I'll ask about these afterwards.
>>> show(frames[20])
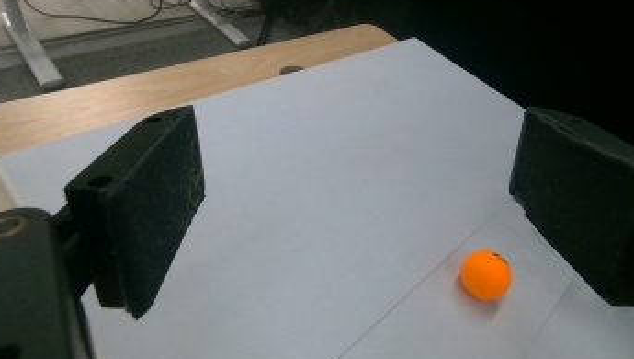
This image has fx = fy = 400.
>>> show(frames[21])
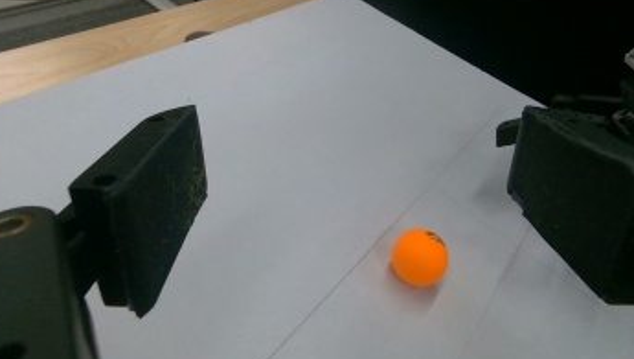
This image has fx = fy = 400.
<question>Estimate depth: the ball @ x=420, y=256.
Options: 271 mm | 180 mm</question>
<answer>271 mm</answer>
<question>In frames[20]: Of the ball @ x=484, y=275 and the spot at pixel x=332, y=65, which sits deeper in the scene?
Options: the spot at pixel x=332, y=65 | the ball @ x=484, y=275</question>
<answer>the spot at pixel x=332, y=65</answer>
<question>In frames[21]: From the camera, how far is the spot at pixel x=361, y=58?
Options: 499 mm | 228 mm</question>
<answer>499 mm</answer>
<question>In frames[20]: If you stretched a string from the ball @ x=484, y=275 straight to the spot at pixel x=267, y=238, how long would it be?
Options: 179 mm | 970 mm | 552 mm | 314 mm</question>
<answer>179 mm</answer>
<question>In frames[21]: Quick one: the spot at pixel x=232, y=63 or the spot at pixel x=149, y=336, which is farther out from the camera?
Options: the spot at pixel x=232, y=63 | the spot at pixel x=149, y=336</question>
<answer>the spot at pixel x=232, y=63</answer>
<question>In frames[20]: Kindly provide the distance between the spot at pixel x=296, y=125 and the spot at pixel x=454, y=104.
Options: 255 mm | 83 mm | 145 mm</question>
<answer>255 mm</answer>
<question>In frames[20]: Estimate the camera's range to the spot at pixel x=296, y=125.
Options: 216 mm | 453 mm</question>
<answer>453 mm</answer>
